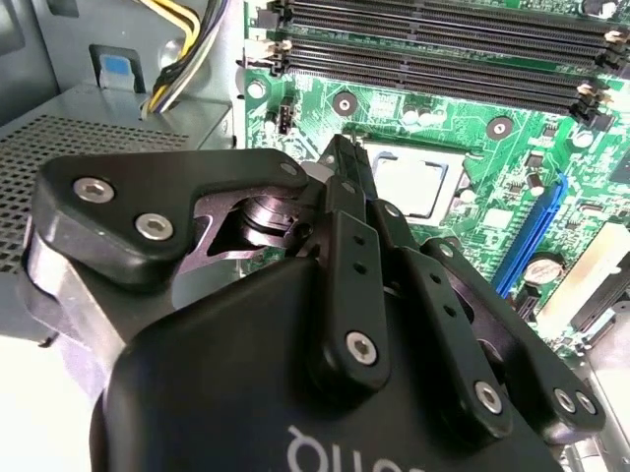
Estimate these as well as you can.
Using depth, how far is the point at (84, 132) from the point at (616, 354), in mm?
I get 350 mm.
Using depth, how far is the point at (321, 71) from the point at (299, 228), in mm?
I get 90 mm.
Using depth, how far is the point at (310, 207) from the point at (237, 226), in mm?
I get 23 mm.
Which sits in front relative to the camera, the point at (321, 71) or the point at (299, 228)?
That's the point at (299, 228).
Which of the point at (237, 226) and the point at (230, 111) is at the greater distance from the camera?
The point at (230, 111) is farther.
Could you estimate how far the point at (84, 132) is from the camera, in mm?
The depth is 174 mm.
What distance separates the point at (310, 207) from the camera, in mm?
Its depth is about 122 mm.
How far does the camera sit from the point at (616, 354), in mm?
About 266 mm from the camera.
